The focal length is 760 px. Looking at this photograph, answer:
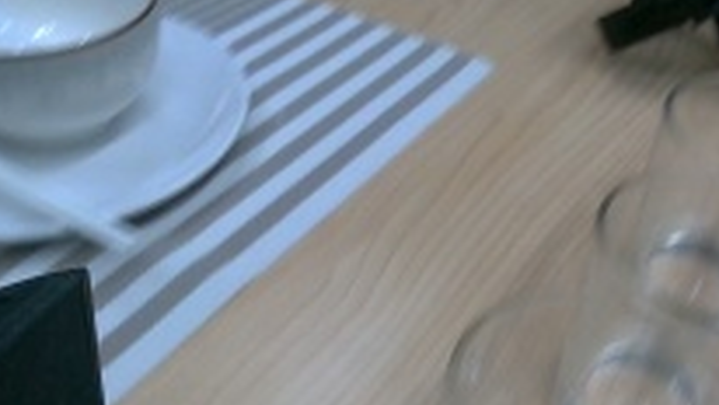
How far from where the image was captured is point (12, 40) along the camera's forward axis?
1.234ft

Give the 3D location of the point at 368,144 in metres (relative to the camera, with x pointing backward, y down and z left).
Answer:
(-0.401, -0.029, -0.005)

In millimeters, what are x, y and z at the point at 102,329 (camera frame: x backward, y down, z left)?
(-296, 50, 100)

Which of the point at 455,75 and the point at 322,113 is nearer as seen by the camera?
the point at 322,113

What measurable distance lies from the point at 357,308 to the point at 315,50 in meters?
0.216

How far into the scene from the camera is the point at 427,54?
0.482 meters

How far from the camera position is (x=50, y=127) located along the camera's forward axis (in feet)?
1.137

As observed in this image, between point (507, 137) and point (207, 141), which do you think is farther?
point (507, 137)

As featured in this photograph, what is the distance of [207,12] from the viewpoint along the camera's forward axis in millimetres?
508

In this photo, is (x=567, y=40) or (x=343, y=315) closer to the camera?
(x=343, y=315)

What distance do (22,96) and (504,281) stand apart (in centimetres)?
22.0

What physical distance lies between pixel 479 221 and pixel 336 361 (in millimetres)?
108

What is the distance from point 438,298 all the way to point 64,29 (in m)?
0.232

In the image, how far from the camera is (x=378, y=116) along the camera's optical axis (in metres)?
0.423

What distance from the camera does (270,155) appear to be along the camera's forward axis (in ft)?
1.278

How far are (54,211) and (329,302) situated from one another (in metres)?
0.120

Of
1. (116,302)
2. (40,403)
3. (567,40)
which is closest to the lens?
(40,403)

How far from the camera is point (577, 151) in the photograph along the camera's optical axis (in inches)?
16.04

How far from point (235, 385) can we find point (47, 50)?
15.7cm

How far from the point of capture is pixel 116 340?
292 millimetres

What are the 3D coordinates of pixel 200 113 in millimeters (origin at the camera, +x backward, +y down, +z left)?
(-398, -44, 81)

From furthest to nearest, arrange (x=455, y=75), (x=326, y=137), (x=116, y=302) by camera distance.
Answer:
(x=455, y=75) > (x=326, y=137) > (x=116, y=302)

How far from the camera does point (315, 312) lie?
308 mm
